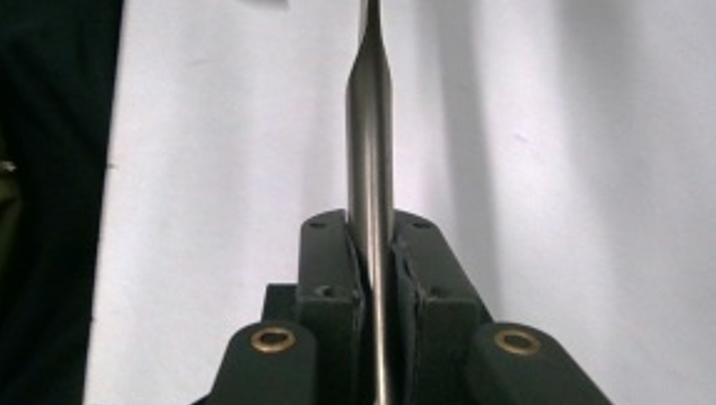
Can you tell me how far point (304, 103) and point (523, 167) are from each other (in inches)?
2.60

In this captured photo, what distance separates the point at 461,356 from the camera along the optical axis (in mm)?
75

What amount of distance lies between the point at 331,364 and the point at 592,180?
3.90 inches

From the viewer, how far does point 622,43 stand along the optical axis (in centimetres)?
15.5

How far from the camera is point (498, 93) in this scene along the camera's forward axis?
15.6 cm

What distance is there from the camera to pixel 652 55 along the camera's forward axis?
0.502 feet

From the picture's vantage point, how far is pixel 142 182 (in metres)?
0.17

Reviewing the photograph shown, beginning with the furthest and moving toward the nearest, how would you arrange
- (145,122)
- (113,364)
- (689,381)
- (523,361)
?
(145,122), (113,364), (689,381), (523,361)

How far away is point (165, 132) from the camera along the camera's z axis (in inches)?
6.70

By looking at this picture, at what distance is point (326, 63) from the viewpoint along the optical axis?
6.62 inches

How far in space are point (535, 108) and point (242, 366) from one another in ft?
0.39

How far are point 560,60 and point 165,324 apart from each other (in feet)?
0.44

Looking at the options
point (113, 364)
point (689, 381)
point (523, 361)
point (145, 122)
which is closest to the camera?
point (523, 361)

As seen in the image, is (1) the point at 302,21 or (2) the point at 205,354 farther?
(1) the point at 302,21

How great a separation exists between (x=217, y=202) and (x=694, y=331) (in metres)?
0.13

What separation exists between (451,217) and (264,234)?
0.05 m

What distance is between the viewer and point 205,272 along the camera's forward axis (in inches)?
6.09

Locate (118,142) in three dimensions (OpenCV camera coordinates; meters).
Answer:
(-0.079, -0.020, 0.172)

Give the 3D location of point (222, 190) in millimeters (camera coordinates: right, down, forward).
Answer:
(-41, -4, 161)

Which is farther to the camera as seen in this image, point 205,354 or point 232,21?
point 232,21

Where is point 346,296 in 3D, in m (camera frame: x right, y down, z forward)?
(-0.002, 0.014, 0.077)

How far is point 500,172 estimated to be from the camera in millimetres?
150

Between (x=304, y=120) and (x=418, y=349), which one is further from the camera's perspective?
(x=304, y=120)
